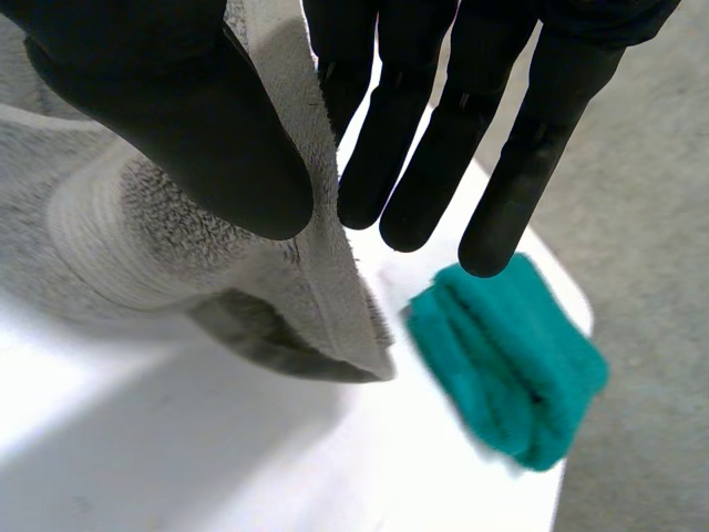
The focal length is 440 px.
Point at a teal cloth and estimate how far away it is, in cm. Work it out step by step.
Location: (521, 374)
Edge pixels: (443, 271), (572, 441)
Size in pixels = √((572 - 443)² + (441 - 271)²) = 213 px
Actual size ≈ 15.1 cm
Depth = focal length × actual size / size in pixels = 440 × 15.1 / 213 = 31.2 cm
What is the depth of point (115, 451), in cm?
19.8
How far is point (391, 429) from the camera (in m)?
0.300
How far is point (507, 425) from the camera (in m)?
0.320
